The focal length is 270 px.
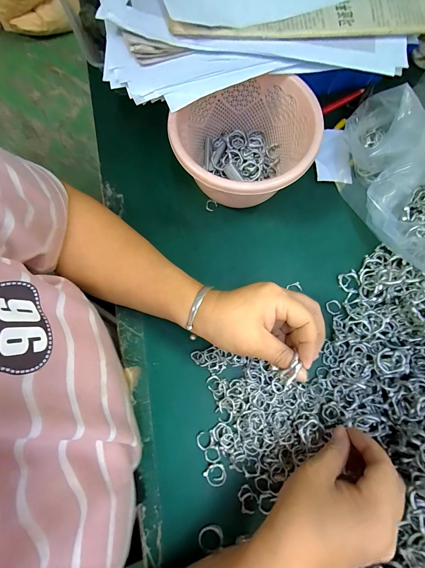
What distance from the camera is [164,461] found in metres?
0.28

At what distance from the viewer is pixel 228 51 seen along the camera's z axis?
0.27 meters

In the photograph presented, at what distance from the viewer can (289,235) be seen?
334 mm

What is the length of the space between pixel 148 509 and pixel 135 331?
0.17 m

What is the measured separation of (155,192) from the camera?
1.169ft

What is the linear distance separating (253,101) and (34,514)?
1.331 ft

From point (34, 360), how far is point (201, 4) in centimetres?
40.2

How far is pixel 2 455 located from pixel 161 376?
6.13 inches

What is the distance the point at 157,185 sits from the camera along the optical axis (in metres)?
0.36

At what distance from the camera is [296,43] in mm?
267

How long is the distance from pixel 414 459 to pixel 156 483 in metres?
0.24

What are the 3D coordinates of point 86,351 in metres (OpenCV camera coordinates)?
(-0.097, 0.052, 0.208)

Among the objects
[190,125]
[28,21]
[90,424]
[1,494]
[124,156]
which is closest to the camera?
[1,494]

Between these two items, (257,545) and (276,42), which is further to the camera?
(276,42)

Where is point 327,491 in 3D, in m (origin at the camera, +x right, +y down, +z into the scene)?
(0.085, 0.153, 0.200)

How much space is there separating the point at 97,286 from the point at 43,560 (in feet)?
0.63

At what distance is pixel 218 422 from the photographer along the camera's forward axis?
0.28m

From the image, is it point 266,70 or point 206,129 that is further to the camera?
point 206,129

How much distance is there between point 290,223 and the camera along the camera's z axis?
335mm

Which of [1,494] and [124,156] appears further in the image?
[124,156]

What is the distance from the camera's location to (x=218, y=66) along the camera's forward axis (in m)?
0.27

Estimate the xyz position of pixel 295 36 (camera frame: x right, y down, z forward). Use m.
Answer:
(0.081, -0.243, 0.266)

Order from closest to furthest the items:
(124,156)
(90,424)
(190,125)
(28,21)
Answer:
(90,424), (190,125), (124,156), (28,21)
